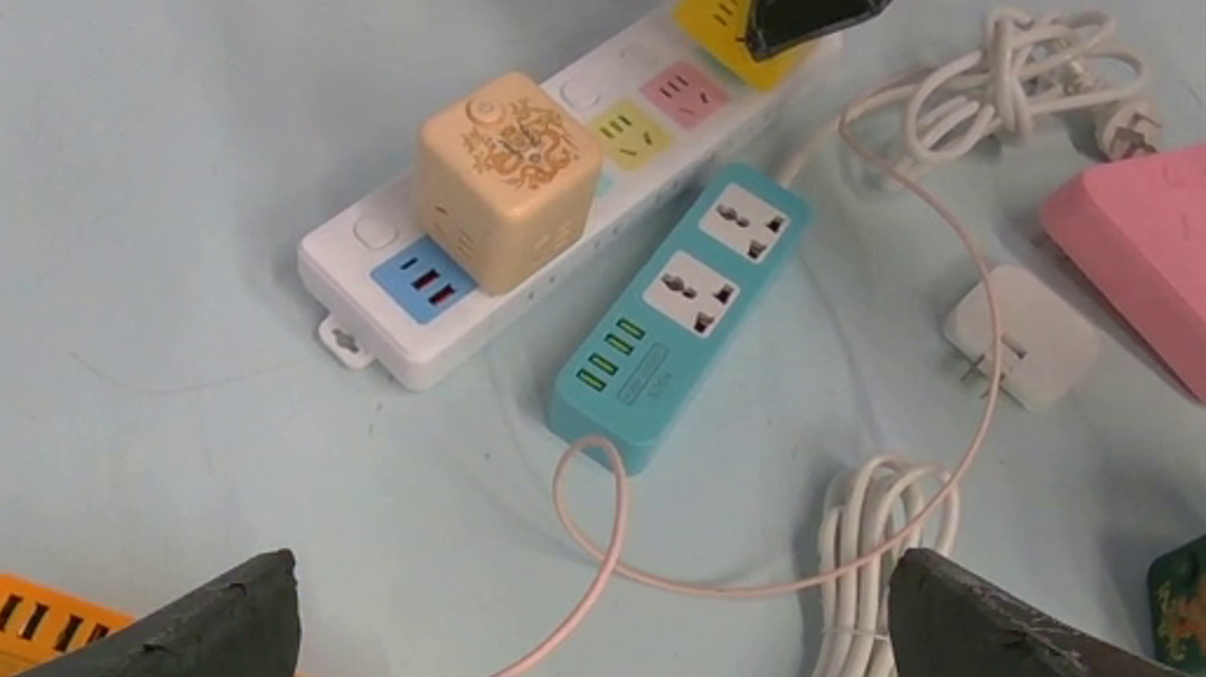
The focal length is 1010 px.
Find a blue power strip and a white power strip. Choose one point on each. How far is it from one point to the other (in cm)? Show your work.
Blue power strip: at (633, 375), depth ≈ 41.9 cm
White power strip: at (647, 90), depth ≈ 48.8 cm
Offset in the image plane ≈ 14.4 cm
Depth offset = 48.8 - 41.9 = 6.9 cm
Straight-line distance = sqrt(offset in the image plane^2 + depth offset^2) = sqrt(14.4^2 + 6.9^2) = 16.0 cm
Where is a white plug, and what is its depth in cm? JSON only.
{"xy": [1045, 333], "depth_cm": 48.4}
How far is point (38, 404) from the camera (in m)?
0.40
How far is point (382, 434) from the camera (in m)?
0.42
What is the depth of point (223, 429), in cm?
41.3
